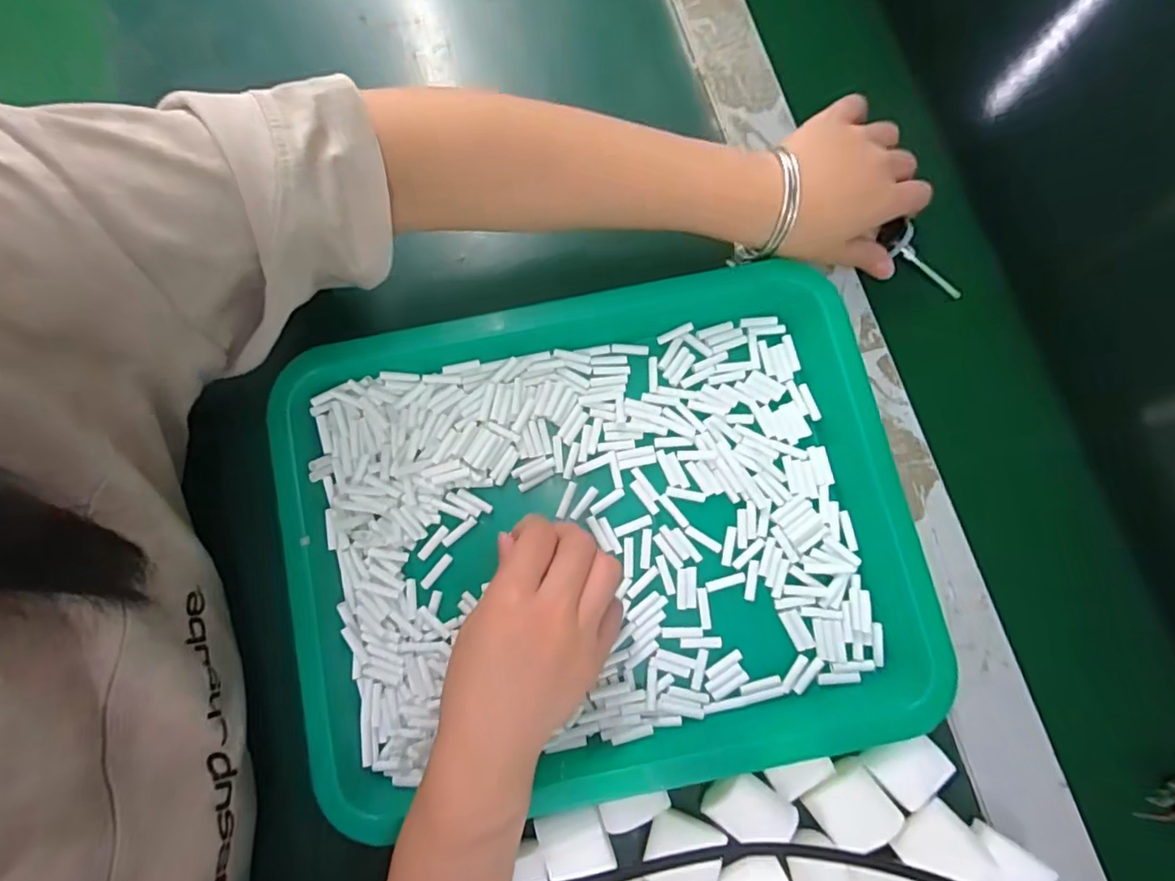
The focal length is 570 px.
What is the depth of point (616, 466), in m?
0.29
